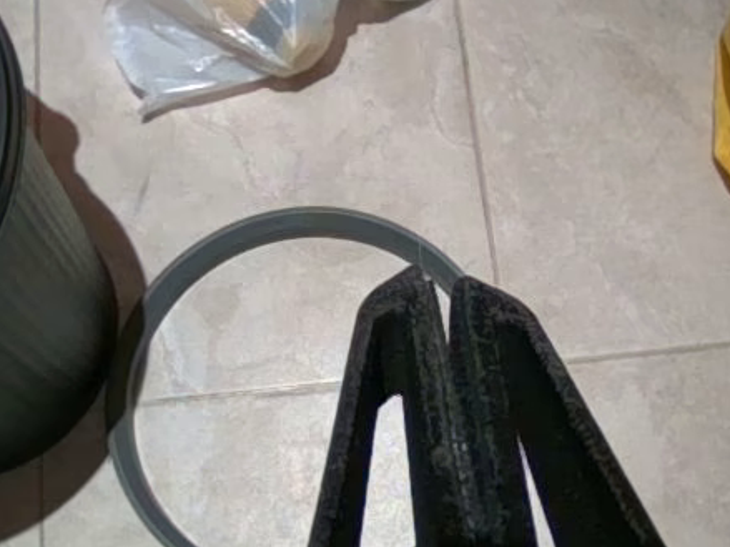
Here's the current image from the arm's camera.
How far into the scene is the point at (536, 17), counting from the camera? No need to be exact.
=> 76 centimetres.
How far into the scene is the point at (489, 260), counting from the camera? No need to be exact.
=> 71 centimetres.
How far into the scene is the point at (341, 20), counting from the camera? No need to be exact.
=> 76 centimetres.
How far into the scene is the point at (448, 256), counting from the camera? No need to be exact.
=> 71 centimetres.
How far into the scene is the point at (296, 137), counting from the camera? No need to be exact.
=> 74 centimetres.
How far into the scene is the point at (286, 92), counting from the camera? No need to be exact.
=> 75 centimetres.
